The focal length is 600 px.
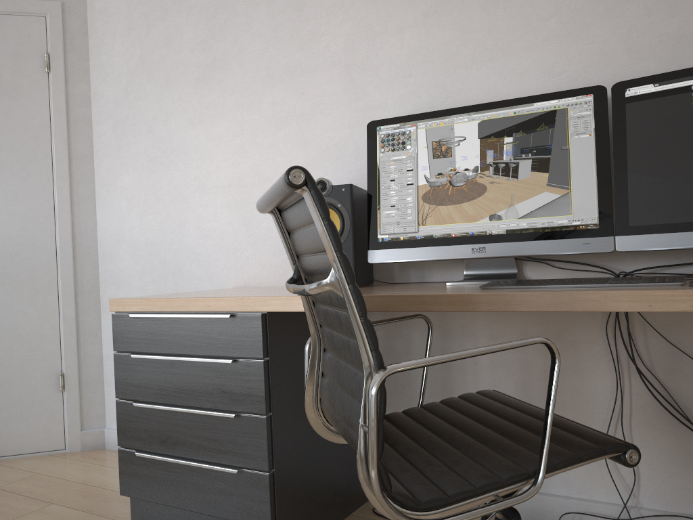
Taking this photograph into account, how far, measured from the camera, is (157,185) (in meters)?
2.67

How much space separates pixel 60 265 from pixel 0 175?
0.49m

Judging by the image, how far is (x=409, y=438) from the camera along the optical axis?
4.32 feet

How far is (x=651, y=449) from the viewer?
1690 mm

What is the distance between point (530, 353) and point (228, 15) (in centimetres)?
176

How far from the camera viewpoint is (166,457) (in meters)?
1.81

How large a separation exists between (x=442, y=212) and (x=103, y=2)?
2055 millimetres

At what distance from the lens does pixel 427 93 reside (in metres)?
2.01

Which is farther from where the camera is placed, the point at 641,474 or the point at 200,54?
the point at 200,54

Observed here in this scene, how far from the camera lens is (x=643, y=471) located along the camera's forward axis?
1701 millimetres

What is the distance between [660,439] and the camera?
1.68 meters

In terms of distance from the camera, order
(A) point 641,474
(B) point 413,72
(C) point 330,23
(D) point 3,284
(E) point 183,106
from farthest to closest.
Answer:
(D) point 3,284, (E) point 183,106, (C) point 330,23, (B) point 413,72, (A) point 641,474

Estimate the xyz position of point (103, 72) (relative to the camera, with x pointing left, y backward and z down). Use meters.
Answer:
(1.15, -2.83, -0.89)

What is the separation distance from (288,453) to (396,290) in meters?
0.56

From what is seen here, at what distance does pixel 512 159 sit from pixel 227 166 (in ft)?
3.98

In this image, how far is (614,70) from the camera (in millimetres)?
1717

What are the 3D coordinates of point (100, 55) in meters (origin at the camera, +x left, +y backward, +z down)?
(1.17, -2.84, -0.97)

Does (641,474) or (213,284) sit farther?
(213,284)

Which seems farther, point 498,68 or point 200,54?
point 200,54

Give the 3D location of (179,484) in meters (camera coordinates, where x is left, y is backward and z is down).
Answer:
(0.50, -1.80, 0.67)

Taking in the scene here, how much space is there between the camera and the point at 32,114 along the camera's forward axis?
9.24 ft

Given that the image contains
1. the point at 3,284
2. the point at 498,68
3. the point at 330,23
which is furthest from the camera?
the point at 3,284

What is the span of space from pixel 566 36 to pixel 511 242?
25.3 inches
